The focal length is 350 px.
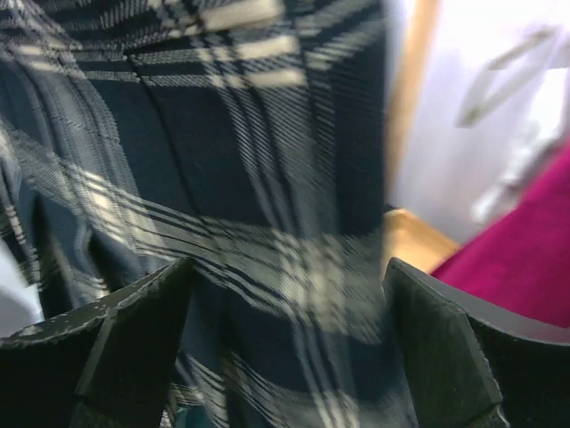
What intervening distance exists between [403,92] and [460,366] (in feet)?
1.97

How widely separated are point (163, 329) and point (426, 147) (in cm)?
82.6

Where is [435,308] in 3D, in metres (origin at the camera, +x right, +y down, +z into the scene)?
(0.041, 0.025, 0.096)

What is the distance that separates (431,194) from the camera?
858 mm

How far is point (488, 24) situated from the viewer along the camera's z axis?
62.2 cm

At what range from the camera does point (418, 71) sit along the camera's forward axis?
1.931ft

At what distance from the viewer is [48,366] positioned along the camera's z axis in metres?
0.06

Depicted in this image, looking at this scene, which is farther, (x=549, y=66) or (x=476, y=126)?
(x=476, y=126)

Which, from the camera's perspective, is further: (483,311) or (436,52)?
(436,52)

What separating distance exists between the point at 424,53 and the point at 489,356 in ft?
2.01

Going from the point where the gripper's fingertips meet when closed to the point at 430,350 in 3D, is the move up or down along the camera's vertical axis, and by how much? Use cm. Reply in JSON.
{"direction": "down", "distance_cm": 1.9}

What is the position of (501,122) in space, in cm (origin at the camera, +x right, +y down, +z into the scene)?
(40.6, -18.1, 65.7)

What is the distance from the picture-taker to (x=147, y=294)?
0.10m

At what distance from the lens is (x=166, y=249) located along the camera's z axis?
150 mm

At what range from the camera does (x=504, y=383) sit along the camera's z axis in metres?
0.07

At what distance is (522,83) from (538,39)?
0.07 metres

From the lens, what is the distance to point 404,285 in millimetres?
122

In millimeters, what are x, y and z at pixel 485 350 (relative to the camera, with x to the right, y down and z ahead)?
(41, 27, 71)

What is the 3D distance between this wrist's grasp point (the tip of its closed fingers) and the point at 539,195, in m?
0.23

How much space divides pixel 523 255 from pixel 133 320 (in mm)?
296

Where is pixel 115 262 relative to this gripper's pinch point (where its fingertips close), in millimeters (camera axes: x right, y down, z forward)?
(-90, 4, 35)

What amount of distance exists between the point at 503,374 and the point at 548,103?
27.14 inches

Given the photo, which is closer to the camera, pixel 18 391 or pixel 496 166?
pixel 18 391

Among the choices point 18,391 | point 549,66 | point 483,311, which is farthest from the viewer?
point 549,66

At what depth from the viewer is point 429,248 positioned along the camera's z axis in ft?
2.66

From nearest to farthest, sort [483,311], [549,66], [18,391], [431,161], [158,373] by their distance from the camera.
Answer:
1. [18,391]
2. [483,311]
3. [158,373]
4. [549,66]
5. [431,161]

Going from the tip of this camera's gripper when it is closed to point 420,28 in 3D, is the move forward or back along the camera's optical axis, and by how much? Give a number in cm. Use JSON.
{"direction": "forward", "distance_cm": 39.1}
